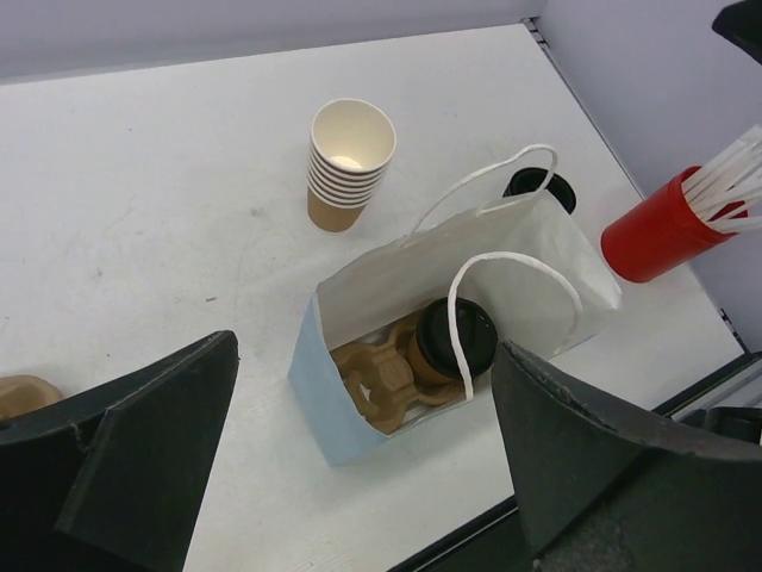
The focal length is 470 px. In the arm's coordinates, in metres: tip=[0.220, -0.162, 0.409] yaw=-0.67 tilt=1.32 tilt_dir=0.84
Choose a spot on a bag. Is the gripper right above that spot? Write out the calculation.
Bag: at (549, 297)
Going straight down, the gripper lands at: (278, 455)
Error right in the picture ≈ 0.208 m
Error up in the picture ≈ 0.123 m
Picture right, in the arm's axes = (cos(yaw), sin(yaw)) = (cos(-0.67), sin(-0.67)) = (0.784, -0.621)
Picture up, in the arm's axes = (-sin(yaw), cos(yaw)) = (0.621, 0.784)
Move = error right × picture right + error up × picture up = 0.208 × (0.784, -0.621) + 0.123 × (0.621, 0.784) = (0.239, -0.033) m
New position = tip + move = (0.220, -0.162) + (0.239, -0.033) = (0.459, -0.195) m
Distance to move = √(0.239² + (-0.033)²) = 0.241 m
Lined up (within 0.02 m)? 0.241 ≥ 0.02, so no
